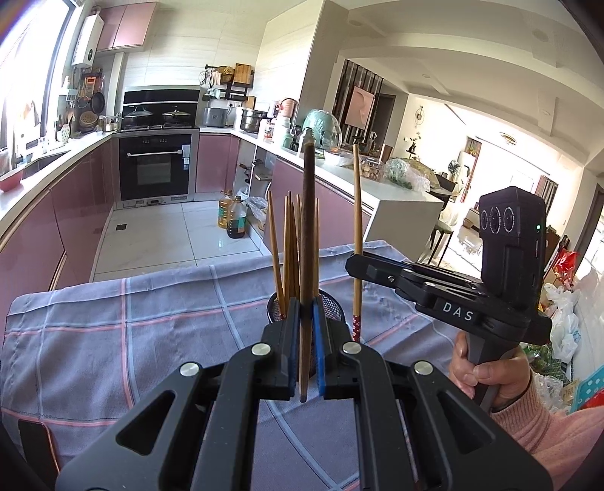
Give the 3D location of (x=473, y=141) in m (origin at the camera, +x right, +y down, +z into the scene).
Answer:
(4.556, -2.781, 4.559)

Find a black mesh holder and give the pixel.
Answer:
[332, 307]

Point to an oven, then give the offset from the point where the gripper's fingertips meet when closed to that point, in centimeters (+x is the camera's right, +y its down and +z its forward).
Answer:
[154,170], offset (-142.8, -74.4, 167.7)

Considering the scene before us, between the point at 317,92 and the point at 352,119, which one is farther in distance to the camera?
the point at 352,119

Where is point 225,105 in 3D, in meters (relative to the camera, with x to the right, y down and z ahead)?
(-0.918, -1.613, 2.251)

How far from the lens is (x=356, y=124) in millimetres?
3407

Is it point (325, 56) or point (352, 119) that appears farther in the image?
point (352, 119)

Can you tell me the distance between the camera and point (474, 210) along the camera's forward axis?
146.27 inches

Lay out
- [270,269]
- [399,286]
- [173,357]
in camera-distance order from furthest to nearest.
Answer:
[270,269], [173,357], [399,286]

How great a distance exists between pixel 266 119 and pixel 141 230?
4.719 ft

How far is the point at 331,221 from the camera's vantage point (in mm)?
986

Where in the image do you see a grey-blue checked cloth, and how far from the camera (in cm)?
(132,332), 24.0 cm

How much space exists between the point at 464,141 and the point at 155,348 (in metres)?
7.262

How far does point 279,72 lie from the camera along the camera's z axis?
175.7cm

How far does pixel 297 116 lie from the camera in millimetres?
1646

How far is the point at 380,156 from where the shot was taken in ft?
4.027

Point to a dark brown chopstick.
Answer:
[308, 211]

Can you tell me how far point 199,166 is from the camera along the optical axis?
2.050 metres

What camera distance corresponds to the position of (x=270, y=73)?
190.5cm

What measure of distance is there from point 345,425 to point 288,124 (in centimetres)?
184.9

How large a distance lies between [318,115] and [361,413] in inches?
71.09
